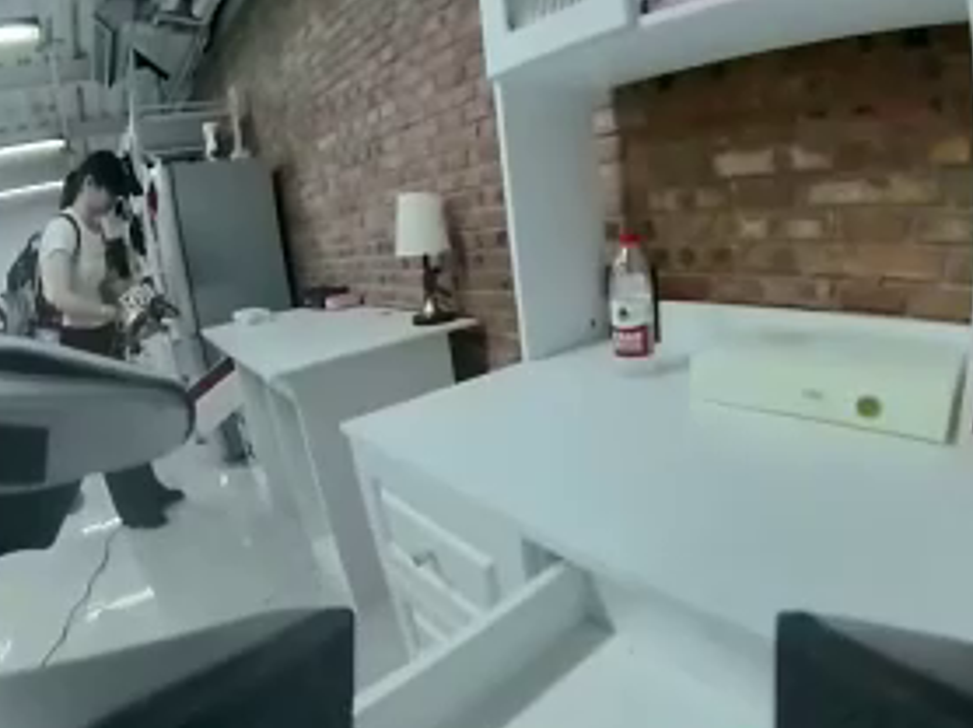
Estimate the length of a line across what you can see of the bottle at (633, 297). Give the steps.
True size ≈ 18.7 cm
Edges: (633, 236), (633, 358)
Apparent size = 358 - 236 = 122 px
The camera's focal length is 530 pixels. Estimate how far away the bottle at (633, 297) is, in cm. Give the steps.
Depth = focal length * true size / apparent size = 530 * 18.7 / 122 = 81.2 cm
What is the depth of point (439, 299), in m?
1.582
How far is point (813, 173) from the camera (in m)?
0.808
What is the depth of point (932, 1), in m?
0.484
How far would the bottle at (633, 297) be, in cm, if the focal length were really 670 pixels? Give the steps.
Depth = focal length * true size / apparent size = 670 * 18.7 / 122 = 102.7 cm
